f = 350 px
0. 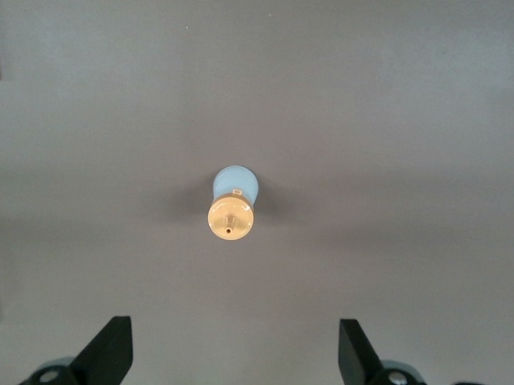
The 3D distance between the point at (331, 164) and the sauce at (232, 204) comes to 8.6 inches.
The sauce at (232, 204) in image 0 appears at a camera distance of 16.0 inches.
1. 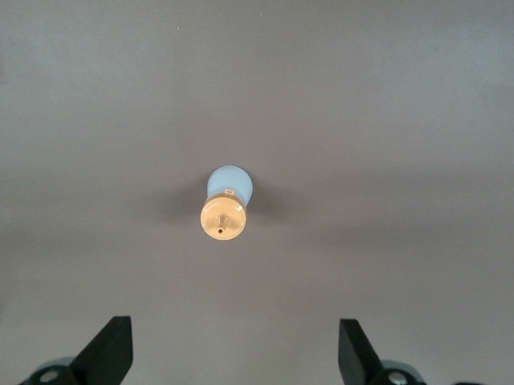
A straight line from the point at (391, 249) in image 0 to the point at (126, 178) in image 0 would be 17.8 inches long.
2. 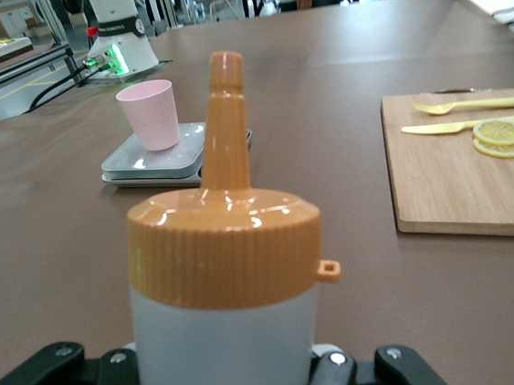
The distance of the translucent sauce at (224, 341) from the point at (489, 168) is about 16.9 inches.
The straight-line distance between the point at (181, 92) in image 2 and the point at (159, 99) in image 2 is 15.7 inches.
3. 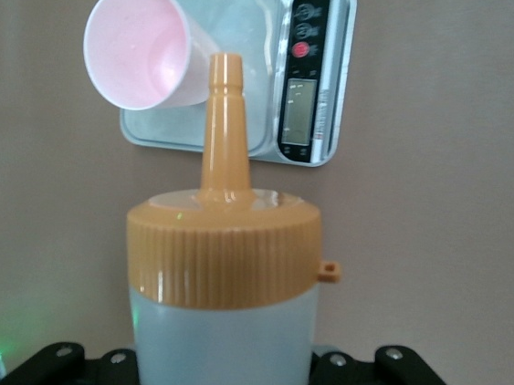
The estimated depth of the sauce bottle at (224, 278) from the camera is 2.9 inches.
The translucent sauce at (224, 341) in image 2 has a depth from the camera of 3.0 inches.
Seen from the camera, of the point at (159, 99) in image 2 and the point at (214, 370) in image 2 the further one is the point at (159, 99) in image 2.
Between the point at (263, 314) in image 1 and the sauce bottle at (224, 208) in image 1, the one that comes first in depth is the sauce bottle at (224, 208) in image 1.
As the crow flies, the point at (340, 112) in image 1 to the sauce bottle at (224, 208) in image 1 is 9.9 inches.
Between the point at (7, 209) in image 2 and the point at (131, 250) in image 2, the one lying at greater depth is the point at (7, 209) in image 2.
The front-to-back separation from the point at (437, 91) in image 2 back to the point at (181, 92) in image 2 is 9.2 inches.
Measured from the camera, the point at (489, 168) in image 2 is 15.8 inches away.
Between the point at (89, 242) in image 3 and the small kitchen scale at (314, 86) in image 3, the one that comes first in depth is the small kitchen scale at (314, 86) in image 3.
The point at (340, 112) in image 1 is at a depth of 21.2 inches.
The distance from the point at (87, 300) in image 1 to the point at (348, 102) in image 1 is 21.4 inches.
